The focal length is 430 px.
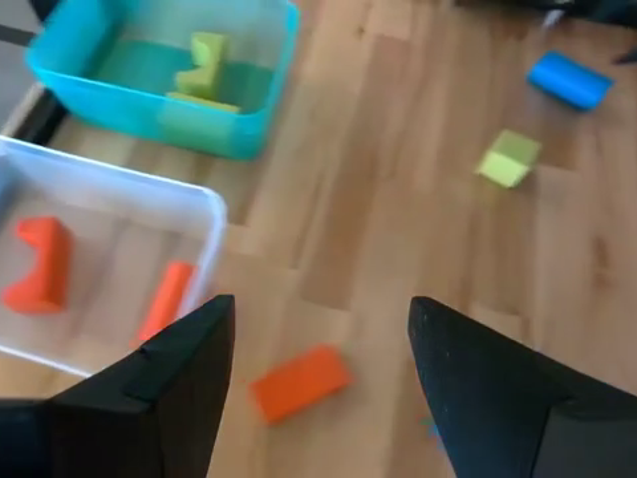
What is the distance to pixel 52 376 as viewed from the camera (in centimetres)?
27.2

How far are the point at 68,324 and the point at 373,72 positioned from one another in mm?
336

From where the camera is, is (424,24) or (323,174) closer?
(323,174)

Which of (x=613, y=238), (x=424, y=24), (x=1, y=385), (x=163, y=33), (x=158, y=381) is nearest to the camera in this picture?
(x=158, y=381)

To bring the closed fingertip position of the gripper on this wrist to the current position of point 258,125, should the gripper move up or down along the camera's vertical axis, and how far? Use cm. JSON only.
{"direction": "up", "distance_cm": 10.2}

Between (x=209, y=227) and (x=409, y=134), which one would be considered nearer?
(x=209, y=227)

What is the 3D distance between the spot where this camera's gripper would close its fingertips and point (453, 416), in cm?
3.7

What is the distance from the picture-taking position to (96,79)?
14.79 inches

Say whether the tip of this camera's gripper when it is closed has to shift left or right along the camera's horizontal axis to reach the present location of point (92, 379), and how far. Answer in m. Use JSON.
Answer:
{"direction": "left", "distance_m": 0.037}

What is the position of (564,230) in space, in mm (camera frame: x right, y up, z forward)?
(196, 7, 354)

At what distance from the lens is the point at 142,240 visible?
316mm

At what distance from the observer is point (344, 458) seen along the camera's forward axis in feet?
0.881

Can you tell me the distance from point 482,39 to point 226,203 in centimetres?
31.2

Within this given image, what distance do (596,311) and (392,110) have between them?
22.8 centimetres

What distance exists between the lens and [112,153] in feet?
1.144

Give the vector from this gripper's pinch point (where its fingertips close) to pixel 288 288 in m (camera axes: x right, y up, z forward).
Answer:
(-0.025, -0.016, 0.203)

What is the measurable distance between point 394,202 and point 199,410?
294 millimetres

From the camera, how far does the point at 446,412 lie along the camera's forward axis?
89 mm

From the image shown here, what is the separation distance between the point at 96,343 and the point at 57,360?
1.05 inches

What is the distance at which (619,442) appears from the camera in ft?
0.164

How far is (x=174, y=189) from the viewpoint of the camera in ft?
0.902

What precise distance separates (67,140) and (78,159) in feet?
0.339

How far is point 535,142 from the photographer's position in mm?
354

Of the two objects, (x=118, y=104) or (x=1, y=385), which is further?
(x=118, y=104)

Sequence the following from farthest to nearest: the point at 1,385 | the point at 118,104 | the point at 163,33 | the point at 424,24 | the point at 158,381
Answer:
the point at 424,24
the point at 163,33
the point at 118,104
the point at 1,385
the point at 158,381

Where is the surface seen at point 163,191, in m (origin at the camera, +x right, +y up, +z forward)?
(-0.104, 0.031, 0.281)

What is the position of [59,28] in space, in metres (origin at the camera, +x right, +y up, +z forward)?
(-0.204, 0.166, 0.324)
